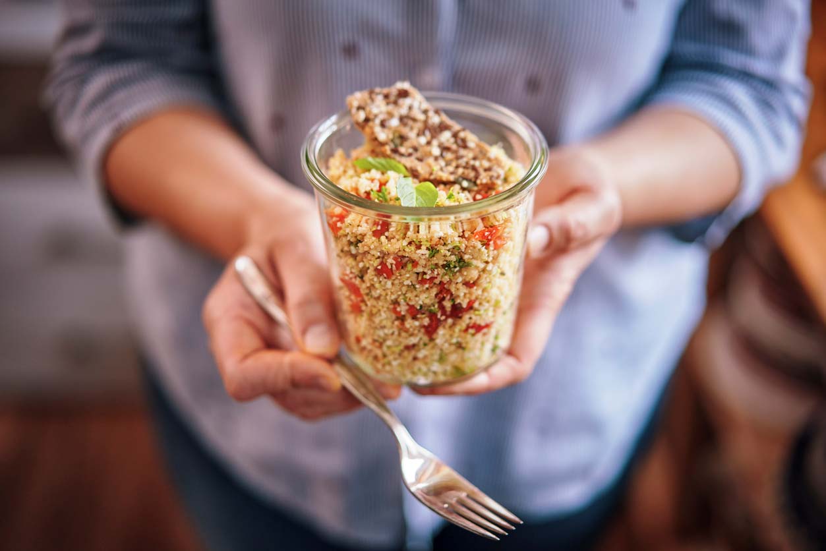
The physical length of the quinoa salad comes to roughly 121 mm.
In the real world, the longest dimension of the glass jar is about 117 mm.
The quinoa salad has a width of 78 mm.
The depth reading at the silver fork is 443 mm.
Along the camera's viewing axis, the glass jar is 403 mm out.
